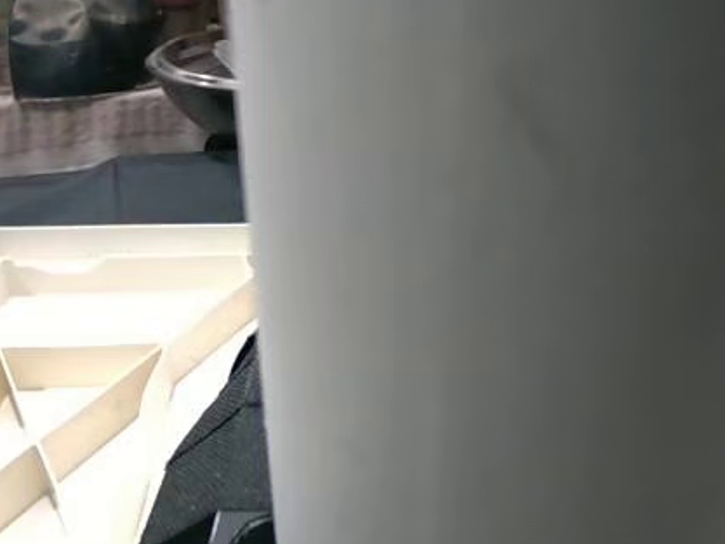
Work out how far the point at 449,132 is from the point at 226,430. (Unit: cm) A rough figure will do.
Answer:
5
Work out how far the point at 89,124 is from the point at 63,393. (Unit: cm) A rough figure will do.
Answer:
61
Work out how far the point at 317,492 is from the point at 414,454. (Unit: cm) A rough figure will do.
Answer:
1
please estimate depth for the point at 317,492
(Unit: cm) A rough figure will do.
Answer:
6
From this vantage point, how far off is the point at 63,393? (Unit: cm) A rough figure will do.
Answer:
43
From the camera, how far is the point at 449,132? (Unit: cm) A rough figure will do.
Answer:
4
